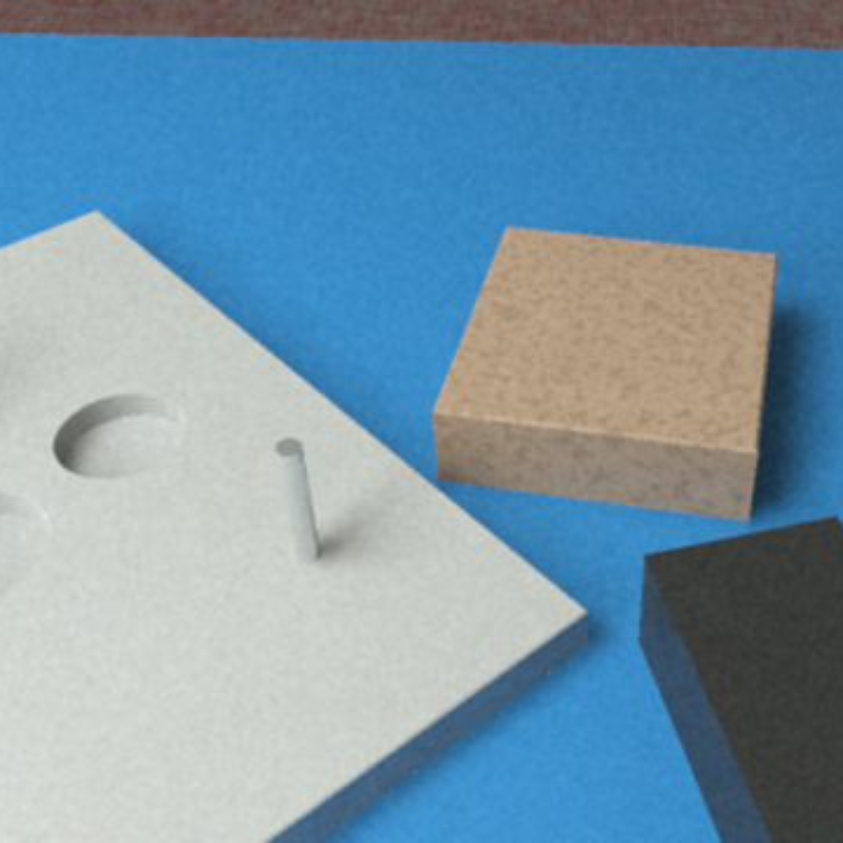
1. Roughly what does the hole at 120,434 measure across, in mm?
31
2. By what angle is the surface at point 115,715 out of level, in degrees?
0
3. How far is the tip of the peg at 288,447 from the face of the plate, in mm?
31
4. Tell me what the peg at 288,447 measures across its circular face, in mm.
5
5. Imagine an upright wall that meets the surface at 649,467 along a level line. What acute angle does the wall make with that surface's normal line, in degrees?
90
